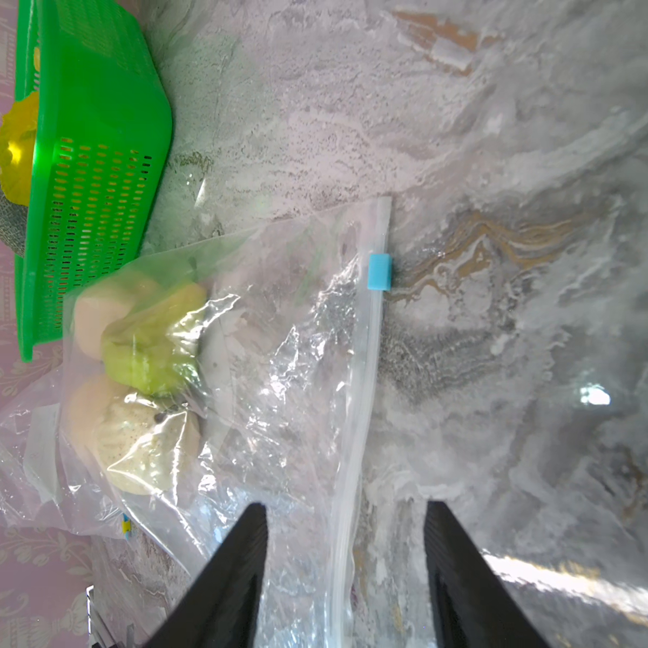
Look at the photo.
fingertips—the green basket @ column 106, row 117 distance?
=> 13.0in.
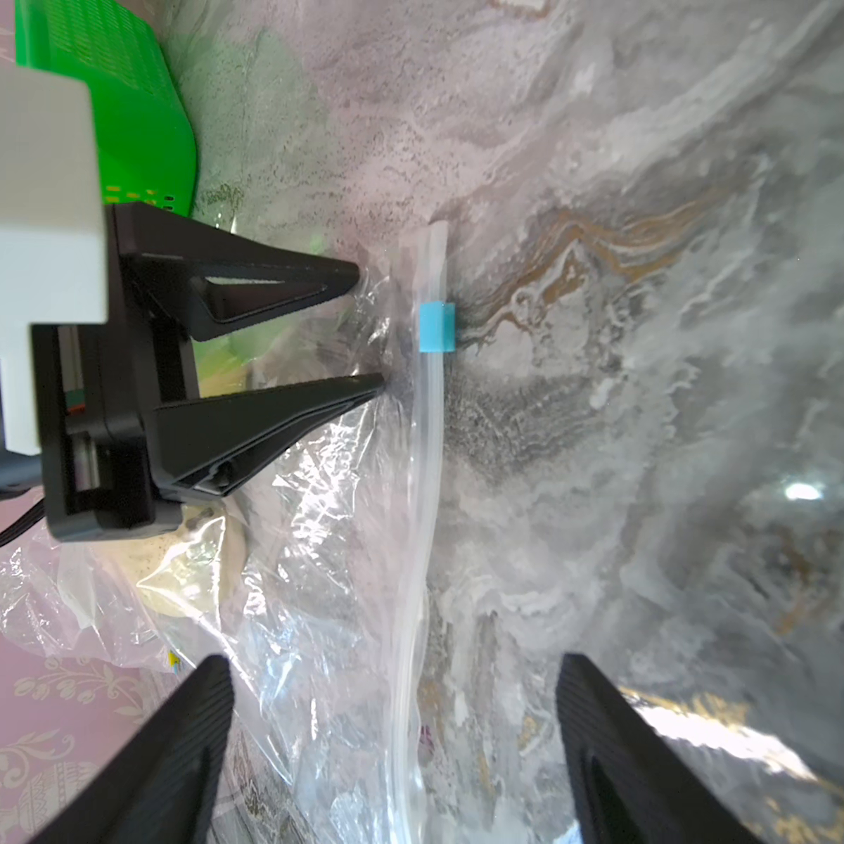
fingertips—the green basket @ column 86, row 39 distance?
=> 15.7in.
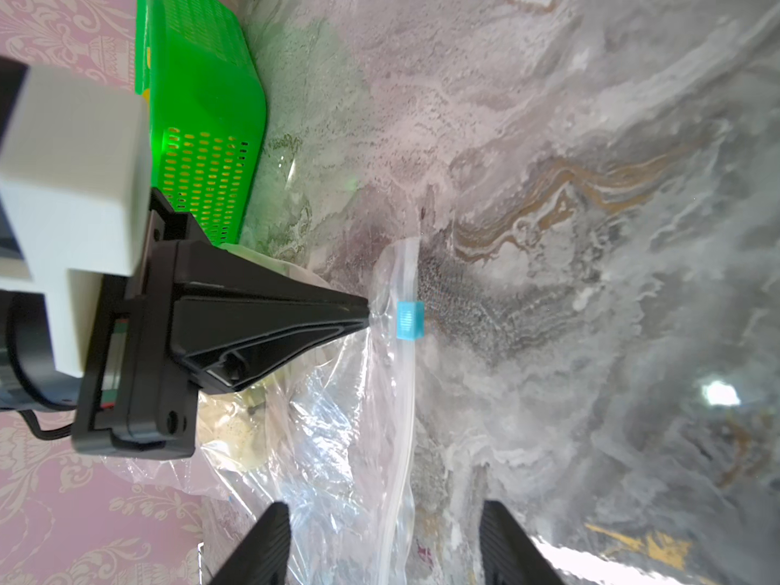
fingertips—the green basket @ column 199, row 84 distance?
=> 13.3in.
